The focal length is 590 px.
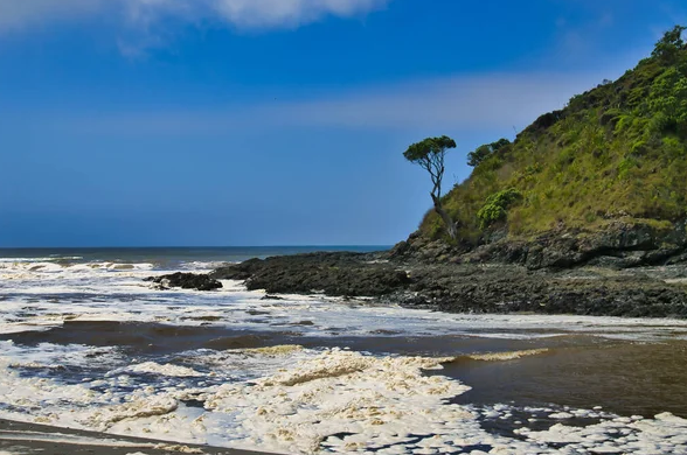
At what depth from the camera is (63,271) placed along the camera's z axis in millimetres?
52478

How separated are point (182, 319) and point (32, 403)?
36.1 feet

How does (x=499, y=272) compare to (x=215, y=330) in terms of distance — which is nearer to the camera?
(x=215, y=330)

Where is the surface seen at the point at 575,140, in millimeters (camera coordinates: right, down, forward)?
(19571, -7341, 50016)

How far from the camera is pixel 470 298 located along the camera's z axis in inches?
975

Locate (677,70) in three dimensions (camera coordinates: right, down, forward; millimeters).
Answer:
(25562, -12039, 45413)

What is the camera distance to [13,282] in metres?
38.8

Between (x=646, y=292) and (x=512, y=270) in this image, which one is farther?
(x=512, y=270)

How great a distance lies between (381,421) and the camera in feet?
25.6

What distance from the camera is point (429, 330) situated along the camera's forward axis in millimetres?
17209

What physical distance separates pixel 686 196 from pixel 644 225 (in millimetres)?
4324

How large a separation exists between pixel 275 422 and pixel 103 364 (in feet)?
18.8

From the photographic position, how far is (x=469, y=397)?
30.5 feet

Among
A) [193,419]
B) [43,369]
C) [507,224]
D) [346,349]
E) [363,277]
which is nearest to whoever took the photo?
[193,419]

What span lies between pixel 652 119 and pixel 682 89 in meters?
3.43

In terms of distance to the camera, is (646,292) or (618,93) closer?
(646,292)

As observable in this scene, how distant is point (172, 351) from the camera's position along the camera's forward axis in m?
13.7

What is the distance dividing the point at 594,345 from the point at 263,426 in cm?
913

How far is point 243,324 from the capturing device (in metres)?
18.5

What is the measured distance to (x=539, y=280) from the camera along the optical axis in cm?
2555

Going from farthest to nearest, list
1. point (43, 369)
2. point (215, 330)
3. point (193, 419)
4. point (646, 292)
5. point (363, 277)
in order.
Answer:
point (363, 277), point (646, 292), point (215, 330), point (43, 369), point (193, 419)

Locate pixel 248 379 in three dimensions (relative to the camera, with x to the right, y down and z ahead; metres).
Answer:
(-1.71, 2.73, 10.63)

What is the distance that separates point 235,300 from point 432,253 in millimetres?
22543
